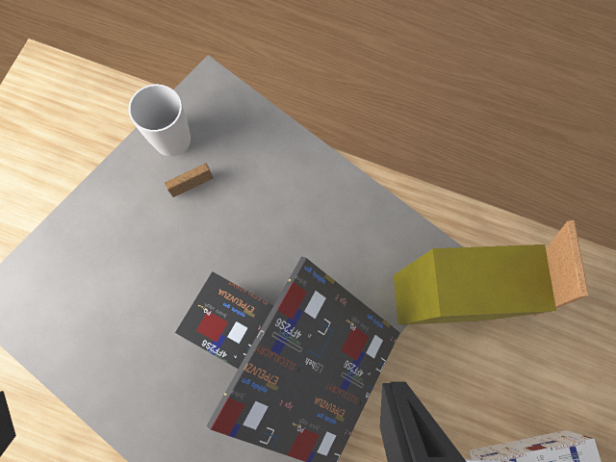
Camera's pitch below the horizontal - 76 degrees
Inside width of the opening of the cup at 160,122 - 5 cm
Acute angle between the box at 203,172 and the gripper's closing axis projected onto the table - 27 degrees
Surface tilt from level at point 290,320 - 45 degrees
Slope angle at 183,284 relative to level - 0 degrees
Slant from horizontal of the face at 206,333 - 0 degrees
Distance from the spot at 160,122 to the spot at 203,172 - 9 cm
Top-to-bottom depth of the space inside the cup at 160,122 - 7 cm
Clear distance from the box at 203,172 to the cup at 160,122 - 3 cm
